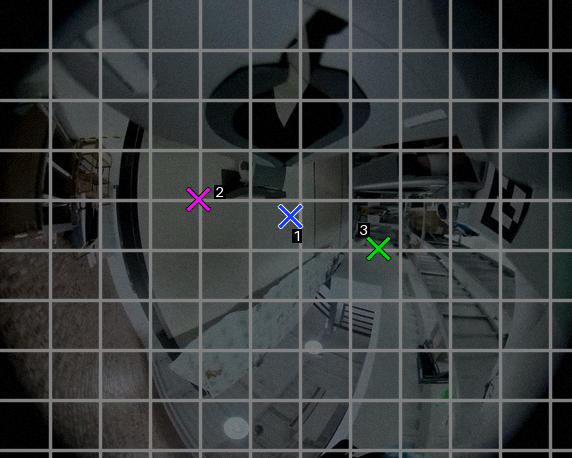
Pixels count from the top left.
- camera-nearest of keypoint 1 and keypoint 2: keypoint 2
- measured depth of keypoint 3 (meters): 3.03
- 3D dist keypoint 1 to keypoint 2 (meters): 0.42
